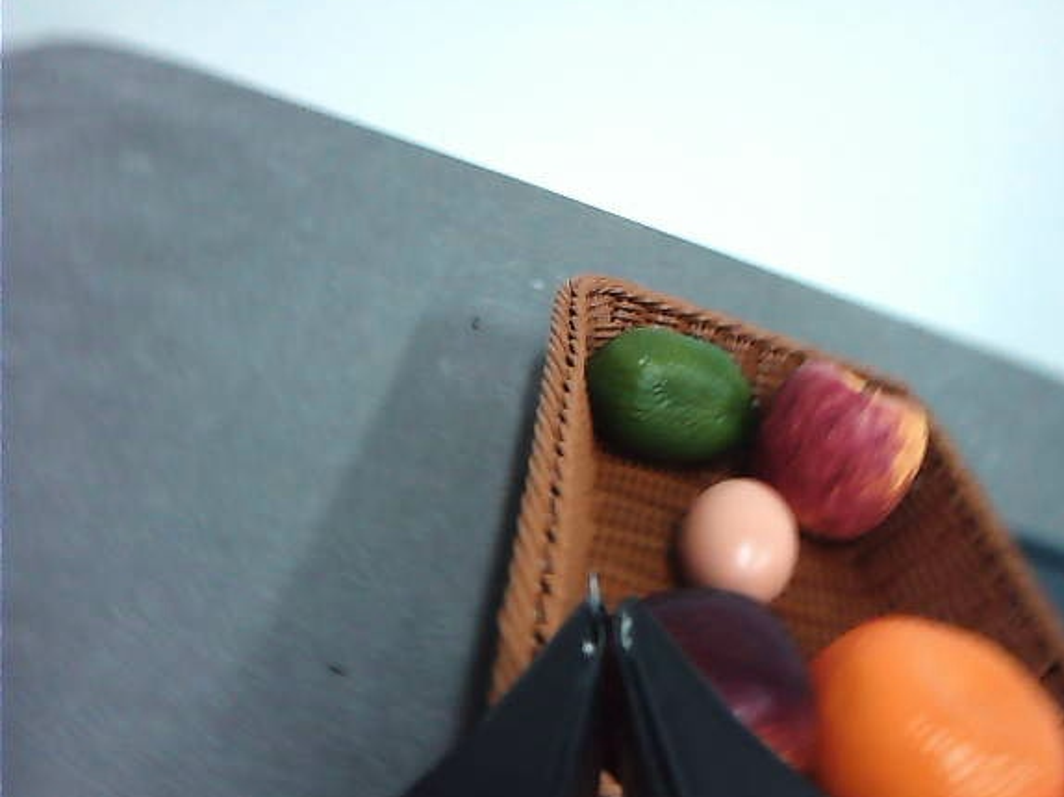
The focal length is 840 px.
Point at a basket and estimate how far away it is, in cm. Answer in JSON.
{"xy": [603, 512], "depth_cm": 34.5}
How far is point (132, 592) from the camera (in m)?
0.248
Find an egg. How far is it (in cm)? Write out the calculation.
Position in the image: (738, 534)
Opposite edges: (685, 521), (798, 551)
Size in pixels = sqrt((798 - 685)^2 + (551 - 521)^2) = 117 px
Physical size ≈ 4.3 cm
Depth = focal length * physical size / size in pixels = 840 * 4.3 / 117 = 30.9 cm
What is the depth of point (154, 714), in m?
0.220
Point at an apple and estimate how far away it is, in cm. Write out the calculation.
Position in the image: (842, 442)
Opposite edges: (763, 420), (909, 488)
Size in pixels = sqrt((909 - 763)^2 + (488 - 420)^2) = 161 px
Physical size ≈ 6.8 cm
Depth = focal length * physical size / size in pixels = 840 * 6.8 / 161 = 35.5 cm
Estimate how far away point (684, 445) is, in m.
0.368
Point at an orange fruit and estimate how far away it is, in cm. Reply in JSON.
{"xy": [946, 753], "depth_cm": 22.0}
